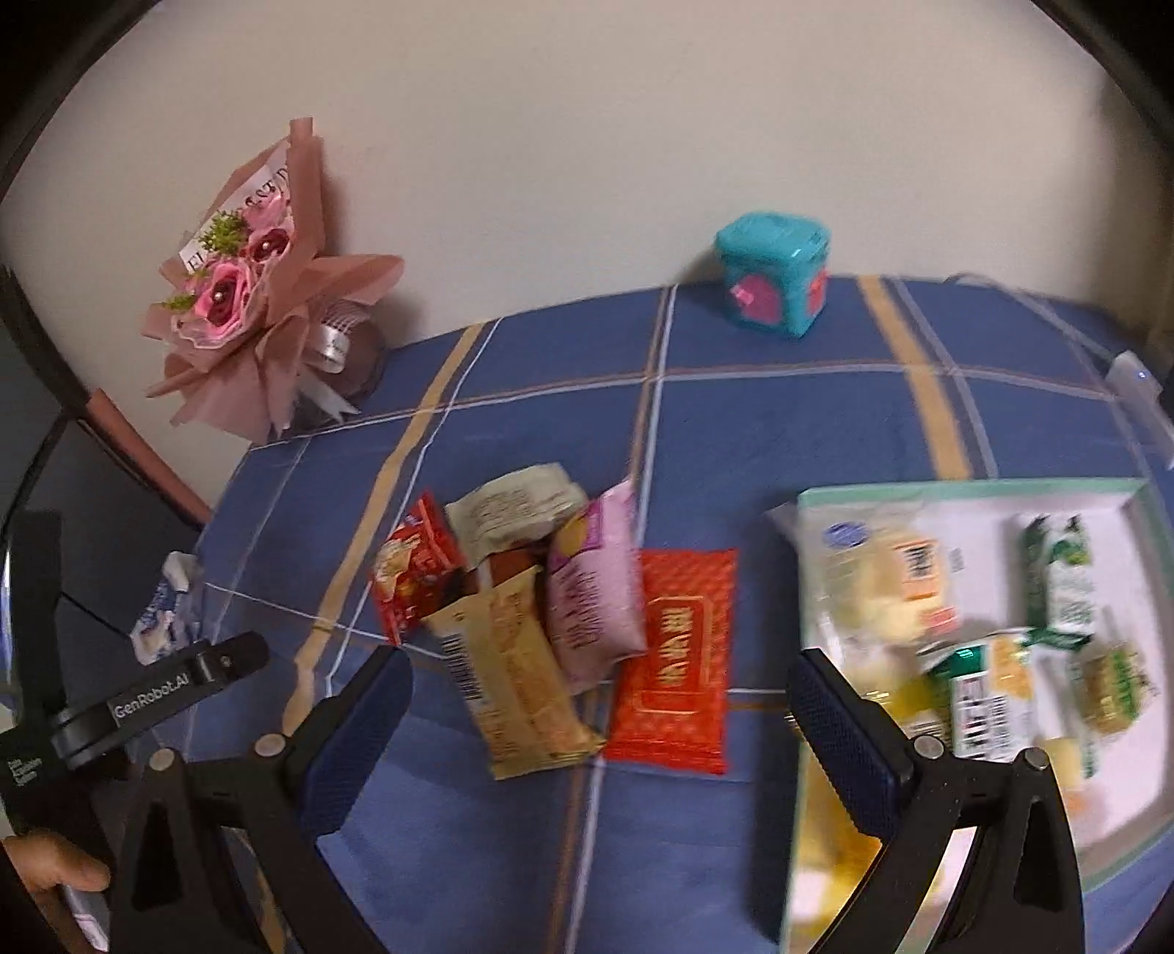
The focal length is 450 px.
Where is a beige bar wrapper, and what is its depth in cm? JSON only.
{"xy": [513, 691], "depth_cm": 18.0}
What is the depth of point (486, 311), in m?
0.473
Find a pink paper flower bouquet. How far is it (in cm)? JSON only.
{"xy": [250, 323], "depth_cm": 28.8}
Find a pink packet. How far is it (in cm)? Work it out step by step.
Location: (595, 587)
Edges: (587, 510), (600, 681)
Span in pixels = √((600 - 587)² + (681 - 510)²) = 171 px
Real span ≈ 8.4 cm
Distance = focal length × real span / span in pixels = 450 × 8.4 / 171 = 22.1 cm
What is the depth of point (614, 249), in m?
0.392
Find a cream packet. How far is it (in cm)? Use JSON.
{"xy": [513, 511], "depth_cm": 26.5}
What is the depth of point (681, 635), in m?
0.210
